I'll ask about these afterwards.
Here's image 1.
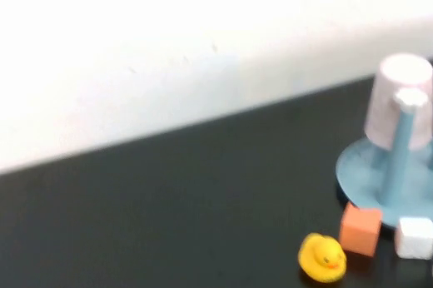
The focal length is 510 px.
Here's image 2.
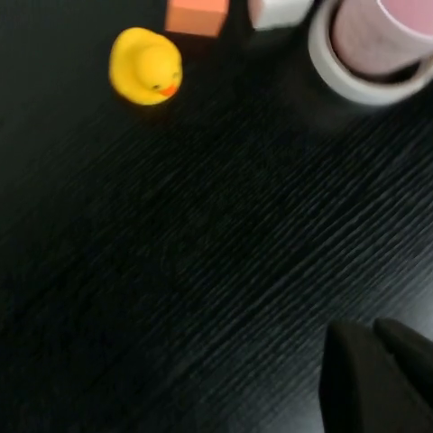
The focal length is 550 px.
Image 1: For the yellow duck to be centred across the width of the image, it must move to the left.
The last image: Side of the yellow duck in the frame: left.
